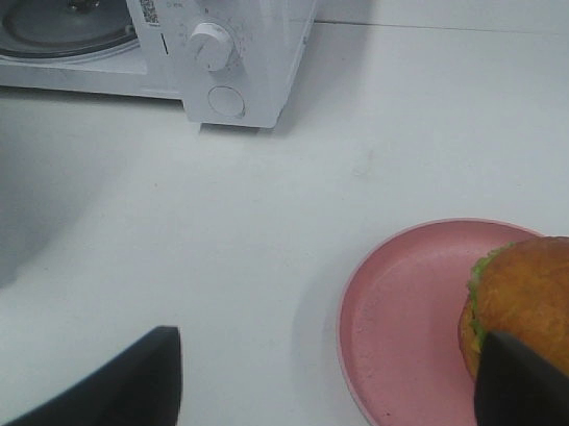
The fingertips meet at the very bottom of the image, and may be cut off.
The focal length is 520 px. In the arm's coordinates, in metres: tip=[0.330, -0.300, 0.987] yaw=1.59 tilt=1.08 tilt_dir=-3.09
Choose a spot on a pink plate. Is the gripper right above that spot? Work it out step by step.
Pink plate: at (401, 324)
Spot straight below the gripper: below the image
Gap right in the image: about 0.040 m
Gap up in the image: about 0.153 m
Image right, in the arm's axes = (cos(yaw), sin(yaw)) = (cos(1.59), sin(1.59)) = (-0.019, 1.000)
Image up, in the arm's axes = (-sin(yaw), cos(yaw)) = (-1.000, -0.019)
Move = gap right * image right + gap up * image up = 0.040 * (-0.019, 1.000) + 0.153 * (-1.000, -0.019) = (-0.154, 0.037) m
Goal = tip + move = (0.330, -0.300) + (-0.154, 0.037) = (0.176, -0.263) m
Length of the move = sqrt((-0.154)^2 + 0.037^2) = 0.158 m
Lined up (within 0.02 m)? 0.158 >= 0.02, so no
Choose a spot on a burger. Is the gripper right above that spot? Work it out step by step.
Burger: at (567, 314)
Spot straight below the gripper: below the image
Gap right in the image: about 0.110 m
Gap up in the image: about 0.093 m
Image right, in the arm's axes = (cos(yaw), sin(yaw)) = (cos(1.59), sin(1.59)) = (-0.019, 1.000)
Image up, in the arm's axes = (-sin(yaw), cos(yaw)) = (-1.000, -0.019)
Move = gap right * image right + gap up * image up = 0.110 * (-0.019, 1.000) + 0.093 * (-1.000, -0.019) = (-0.095, 0.108) m
Goal = tip + move = (0.330, -0.300) + (-0.095, 0.108) = (0.235, -0.192) m
Length of the move = sqrt((-0.095)^2 + 0.108^2) = 0.144 m
Lined up (within 0.02 m)? 0.144 >= 0.02, so no
